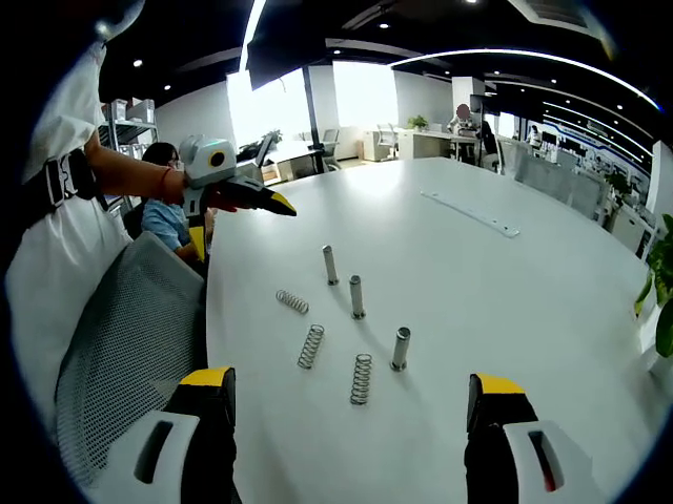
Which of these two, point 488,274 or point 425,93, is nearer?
point 488,274

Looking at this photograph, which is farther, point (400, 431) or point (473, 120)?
point (473, 120)

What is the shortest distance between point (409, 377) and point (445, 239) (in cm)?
27.9

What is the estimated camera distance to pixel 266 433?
0.511 feet

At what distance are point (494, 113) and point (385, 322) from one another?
3.743m

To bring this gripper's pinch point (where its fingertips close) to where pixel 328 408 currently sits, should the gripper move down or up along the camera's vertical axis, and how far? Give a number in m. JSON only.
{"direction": "down", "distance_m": 0.067}

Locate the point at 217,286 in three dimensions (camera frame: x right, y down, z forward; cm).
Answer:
(-21.8, 2.9, 33.5)

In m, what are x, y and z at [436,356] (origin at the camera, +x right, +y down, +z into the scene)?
(0.096, 0.092, 0.209)

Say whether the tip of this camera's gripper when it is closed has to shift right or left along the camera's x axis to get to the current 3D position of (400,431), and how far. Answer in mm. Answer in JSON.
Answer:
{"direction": "right", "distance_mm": 43}

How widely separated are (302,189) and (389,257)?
0.478m

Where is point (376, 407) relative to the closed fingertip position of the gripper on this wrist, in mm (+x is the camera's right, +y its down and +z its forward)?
(24, 65, 49)

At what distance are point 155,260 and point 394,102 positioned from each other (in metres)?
5.598

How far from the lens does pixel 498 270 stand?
303mm

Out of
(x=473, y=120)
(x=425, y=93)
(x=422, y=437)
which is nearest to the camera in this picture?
(x=422, y=437)

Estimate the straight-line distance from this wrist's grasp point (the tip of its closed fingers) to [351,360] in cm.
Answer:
9.8

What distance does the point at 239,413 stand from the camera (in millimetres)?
170

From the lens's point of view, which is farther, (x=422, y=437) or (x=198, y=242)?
(x=198, y=242)

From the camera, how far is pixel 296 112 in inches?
135.78

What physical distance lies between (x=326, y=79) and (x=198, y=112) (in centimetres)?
261.3

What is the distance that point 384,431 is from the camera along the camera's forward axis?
0.155 metres

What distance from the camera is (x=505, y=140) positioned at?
4.199 ft

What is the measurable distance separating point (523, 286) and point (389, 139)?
15.112 ft

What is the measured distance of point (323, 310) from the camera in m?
0.278

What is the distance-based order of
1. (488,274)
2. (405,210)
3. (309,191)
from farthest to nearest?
(309,191) → (405,210) → (488,274)

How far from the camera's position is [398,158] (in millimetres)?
4020

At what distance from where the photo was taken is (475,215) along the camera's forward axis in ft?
1.516

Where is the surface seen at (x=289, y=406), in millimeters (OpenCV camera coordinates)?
(-53, 131, 179)
